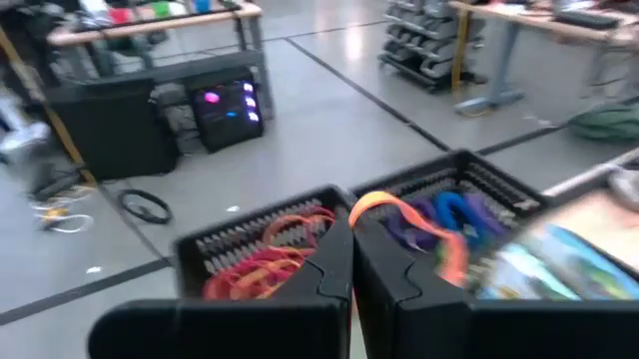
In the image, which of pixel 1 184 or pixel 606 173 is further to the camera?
pixel 1 184

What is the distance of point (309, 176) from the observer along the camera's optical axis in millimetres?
2144

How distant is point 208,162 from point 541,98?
284.3 centimetres

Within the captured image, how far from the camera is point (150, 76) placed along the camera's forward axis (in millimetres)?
2115

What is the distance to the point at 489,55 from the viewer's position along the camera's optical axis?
11.014 ft

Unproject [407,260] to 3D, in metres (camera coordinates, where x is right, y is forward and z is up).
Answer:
(0.020, 0.075, -0.018)

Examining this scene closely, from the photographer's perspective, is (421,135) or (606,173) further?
(421,135)

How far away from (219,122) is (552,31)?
217.8 centimetres

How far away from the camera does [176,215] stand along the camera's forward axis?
1.889 m

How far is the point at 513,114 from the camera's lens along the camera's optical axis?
2.636 meters

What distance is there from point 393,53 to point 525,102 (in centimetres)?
137.4

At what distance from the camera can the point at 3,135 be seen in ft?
8.296

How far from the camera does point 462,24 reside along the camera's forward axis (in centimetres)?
249.0

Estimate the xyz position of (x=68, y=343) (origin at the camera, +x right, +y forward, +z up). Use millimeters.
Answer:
(-1032, 1301, -656)

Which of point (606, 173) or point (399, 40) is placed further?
point (399, 40)

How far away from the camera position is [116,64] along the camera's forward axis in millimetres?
2263

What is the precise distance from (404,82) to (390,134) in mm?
1037

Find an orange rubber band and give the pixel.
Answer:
(410, 216)
